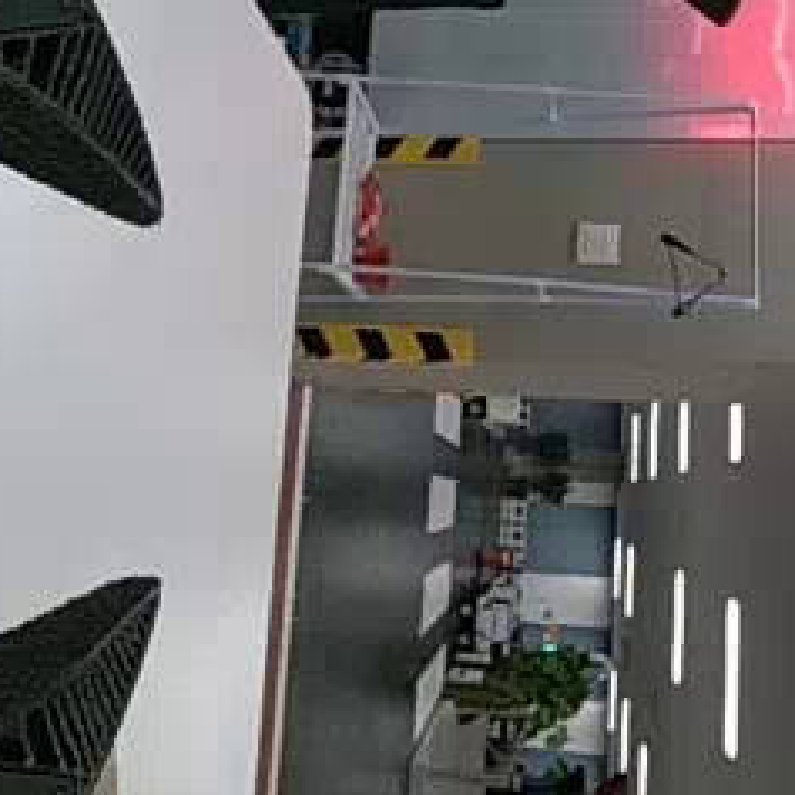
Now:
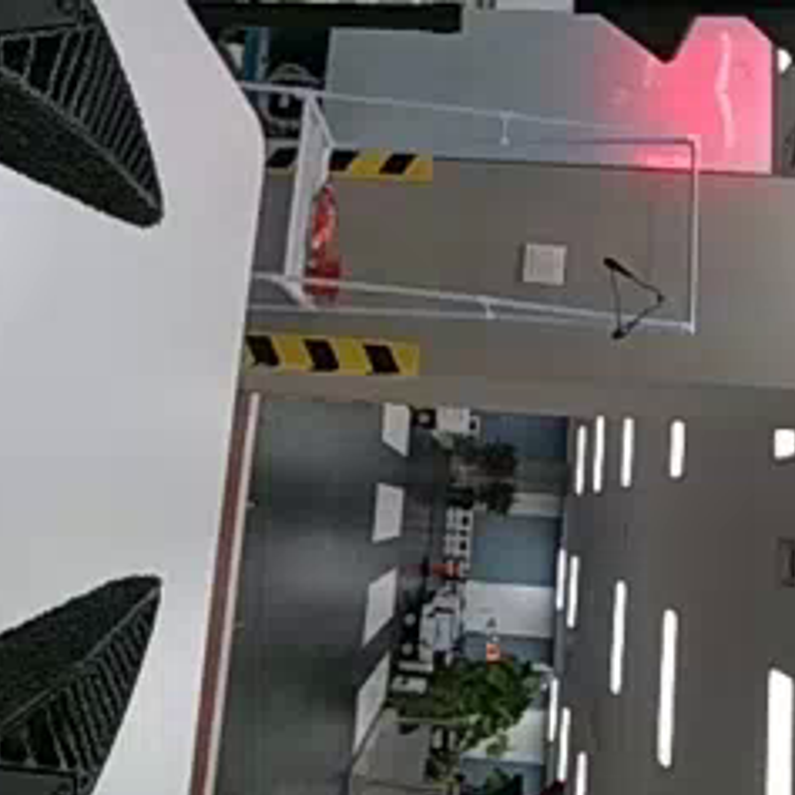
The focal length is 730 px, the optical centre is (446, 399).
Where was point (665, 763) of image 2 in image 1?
[731, 755]
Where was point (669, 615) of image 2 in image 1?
[731, 604]
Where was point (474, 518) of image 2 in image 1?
[528, 508]
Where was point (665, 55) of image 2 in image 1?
[720, 17]
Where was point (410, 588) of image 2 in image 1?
[465, 579]
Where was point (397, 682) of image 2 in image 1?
[454, 673]
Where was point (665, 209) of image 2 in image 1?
[725, 181]
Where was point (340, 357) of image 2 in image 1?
[392, 346]
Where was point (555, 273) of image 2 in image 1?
[609, 252]
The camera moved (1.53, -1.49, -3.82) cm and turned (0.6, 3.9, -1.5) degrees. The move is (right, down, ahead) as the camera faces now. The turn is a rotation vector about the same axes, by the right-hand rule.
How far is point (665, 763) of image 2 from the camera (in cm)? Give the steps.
In image 1: (731, 755)
Lens distortion: small
Without the rotation = (731, 755) rotated by (-0.6, -3.9, 1.5) degrees = (667, 763)
Parallax in x = 667 - 665 = 2 px, too small to triangulate
Estimated depth ≈ 601.2 cm
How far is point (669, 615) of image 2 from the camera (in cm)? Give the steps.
In image 1: (731, 604)
Lens distortion: small
Without the rotation = (731, 604) rotated by (-0.6, -3.9, 1.5) degrees = (671, 614)
Parallax in x = 671 - 669 = 2 px, too small to triangulate
Estimated depth ≈ 631.5 cm
